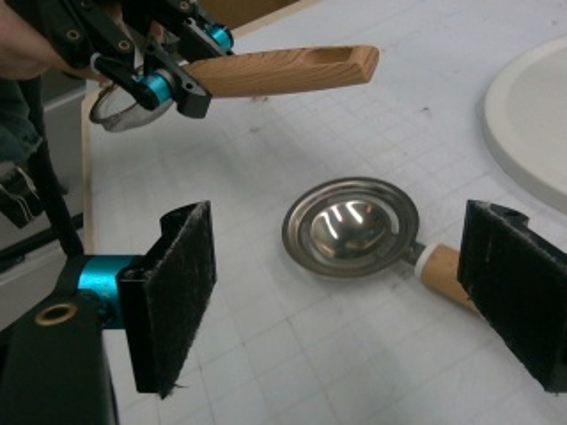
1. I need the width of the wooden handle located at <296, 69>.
0.7in
